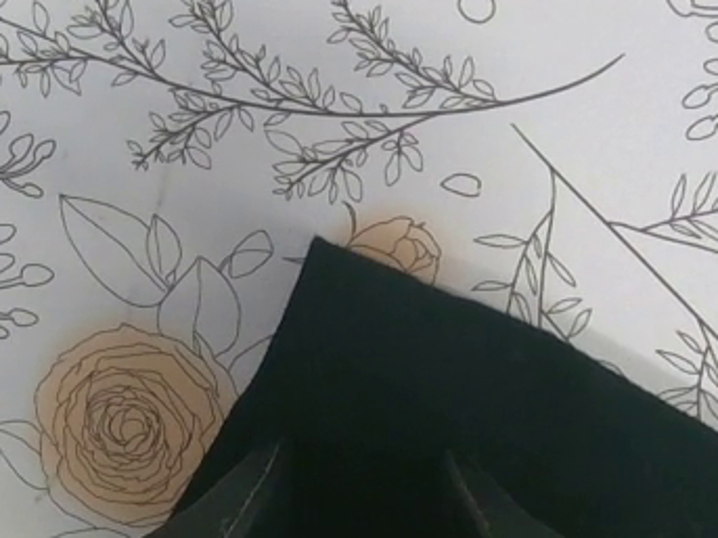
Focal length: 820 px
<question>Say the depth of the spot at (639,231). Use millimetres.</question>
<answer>148 millimeters.</answer>
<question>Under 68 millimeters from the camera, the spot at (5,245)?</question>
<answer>No.</answer>
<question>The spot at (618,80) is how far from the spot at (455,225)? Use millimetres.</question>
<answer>37 millimeters.</answer>
